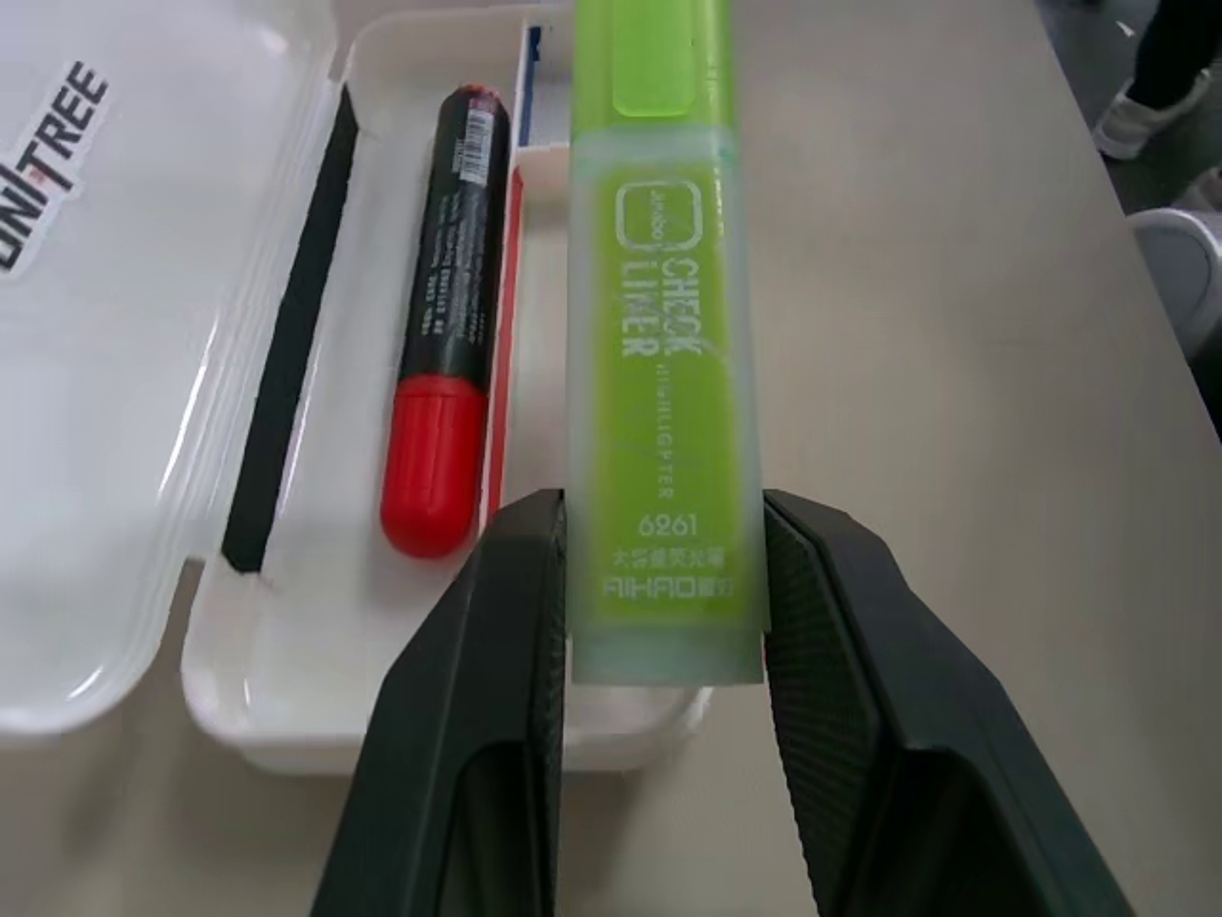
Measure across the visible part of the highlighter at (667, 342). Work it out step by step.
Real size ≈ 2.4 cm
Edges: (569, 344), (748, 341)
Apparent size = √((748 − 569)² + (344 − 341)²) = 179 px
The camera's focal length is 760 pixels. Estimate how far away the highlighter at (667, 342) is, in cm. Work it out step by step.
Depth = focal length × real size / apparent size = 760 × 2.4 / 179 = 10.2 cm
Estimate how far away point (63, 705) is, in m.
0.112
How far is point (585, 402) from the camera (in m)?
0.099
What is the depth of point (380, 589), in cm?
14.1
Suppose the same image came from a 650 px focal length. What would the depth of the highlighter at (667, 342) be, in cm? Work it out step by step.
Depth = focal length × real size / apparent size = 650 × 2.4 / 179 = 8.7 cm
